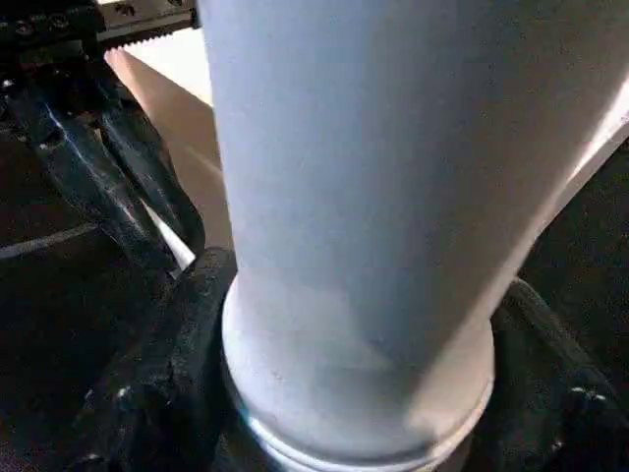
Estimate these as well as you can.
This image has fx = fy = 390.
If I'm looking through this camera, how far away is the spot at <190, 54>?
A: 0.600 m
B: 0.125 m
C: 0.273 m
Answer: C: 0.273 m
